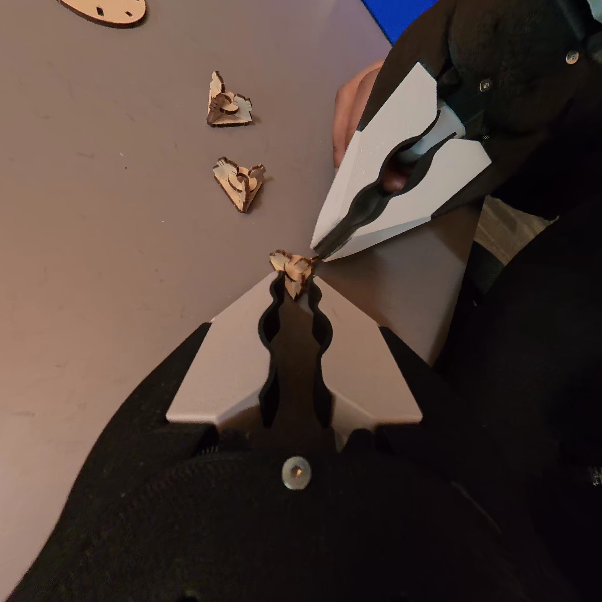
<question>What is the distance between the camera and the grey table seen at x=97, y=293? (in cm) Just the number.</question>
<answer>11.7</answer>
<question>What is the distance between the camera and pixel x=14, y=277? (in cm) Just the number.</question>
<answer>10.6</answer>
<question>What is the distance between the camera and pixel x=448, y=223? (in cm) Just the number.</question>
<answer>25.9</answer>
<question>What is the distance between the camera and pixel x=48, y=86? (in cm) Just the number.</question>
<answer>13.0</answer>
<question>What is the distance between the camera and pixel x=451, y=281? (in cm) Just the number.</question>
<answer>23.7</answer>
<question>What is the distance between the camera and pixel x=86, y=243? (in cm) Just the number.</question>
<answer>12.0</answer>
